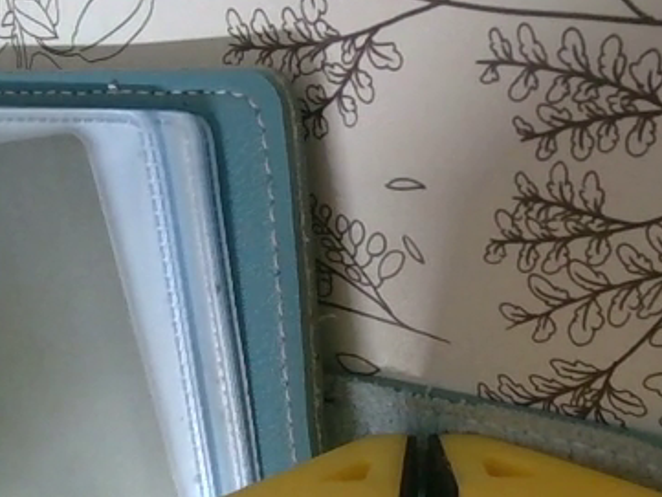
Guess how far the surface at (563, 463) is from the lens.
[a] 0.160 m
[b] 0.078 m
b
is the surface at (631, 184) closer than 0.1 m to the camera
[a] No
[b] Yes
b
Report the depth value at the surface at (288, 310).
[a] 0.090 m
[b] 0.237 m
[c] 0.146 m
a
Say the depth of the surface at (202, 61).
[a] 0.093 m
[b] 0.047 m
a
Can you measure the surface at (563, 463) to the surface at (631, 184)?
[a] 0.107 m
[b] 0.032 m
[c] 0.196 m
[d] 0.059 m
b
Can you tell how far the surface at (380, 116) is from the camera?
[a] 0.168 m
[b] 0.081 m
b
In this picture, how far from the camera is the surface at (342, 151)?
[a] 0.165 m
[b] 0.086 m
[c] 0.318 m
b
